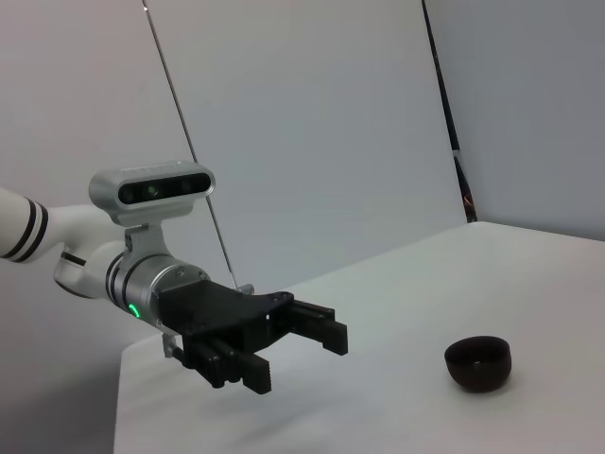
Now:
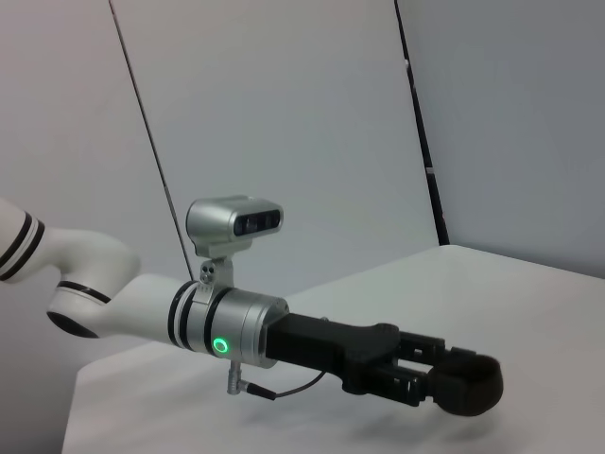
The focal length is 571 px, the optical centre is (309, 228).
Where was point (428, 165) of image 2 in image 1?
[455, 147]
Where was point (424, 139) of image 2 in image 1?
[453, 119]
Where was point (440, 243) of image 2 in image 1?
[468, 221]
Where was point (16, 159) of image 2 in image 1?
[62, 152]
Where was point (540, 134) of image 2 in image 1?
[571, 108]
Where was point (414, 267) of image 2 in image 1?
[446, 245]
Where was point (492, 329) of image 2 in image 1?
[531, 299]
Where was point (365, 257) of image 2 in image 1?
[397, 238]
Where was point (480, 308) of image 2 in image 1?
[517, 281]
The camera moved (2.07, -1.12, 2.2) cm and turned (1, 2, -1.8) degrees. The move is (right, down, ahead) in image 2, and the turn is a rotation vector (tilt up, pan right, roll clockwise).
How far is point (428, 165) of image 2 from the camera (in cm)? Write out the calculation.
In image 1: (455, 147)
Lens distortion: small
Corrected for the turn = (455, 147) rotated by (-1, -2, 1.8) degrees = (436, 162)
Shift in x = 436 − 428 = 8 px, too small to triangulate
Estimated depth ≈ 92.5 cm
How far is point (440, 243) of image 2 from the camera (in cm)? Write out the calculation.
In image 1: (468, 221)
Lens distortion: small
Corrected for the turn = (468, 221) rotated by (-1, -2, 1.8) degrees = (447, 236)
Shift in x = 447 − 440 = 7 px, too small to triangulate
Estimated depth ≈ 95.5 cm
